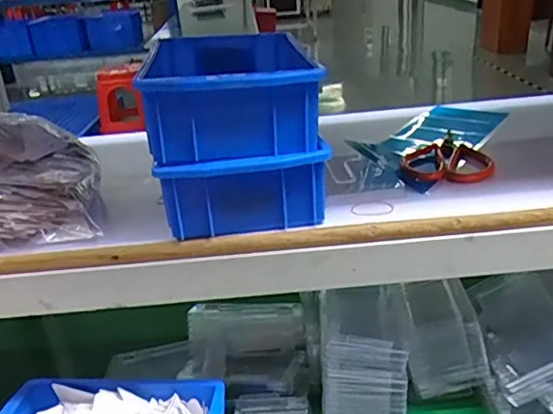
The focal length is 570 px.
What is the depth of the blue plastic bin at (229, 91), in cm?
48.4
